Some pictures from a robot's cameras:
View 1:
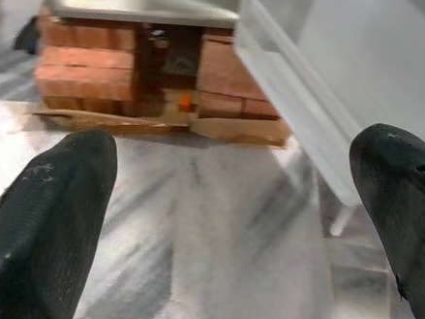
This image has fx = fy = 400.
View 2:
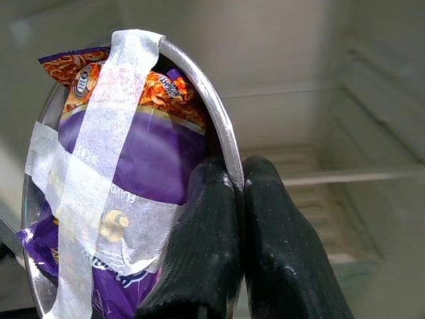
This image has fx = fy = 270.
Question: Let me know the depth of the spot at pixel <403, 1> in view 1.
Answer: ~413 mm

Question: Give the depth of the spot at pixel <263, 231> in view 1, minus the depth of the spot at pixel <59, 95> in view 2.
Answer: 689 mm

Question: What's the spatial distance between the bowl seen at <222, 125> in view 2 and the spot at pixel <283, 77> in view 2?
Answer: ~425 mm

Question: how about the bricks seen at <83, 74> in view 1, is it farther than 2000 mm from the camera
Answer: no

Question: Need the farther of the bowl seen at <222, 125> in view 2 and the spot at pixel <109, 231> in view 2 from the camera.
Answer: the spot at pixel <109, 231> in view 2

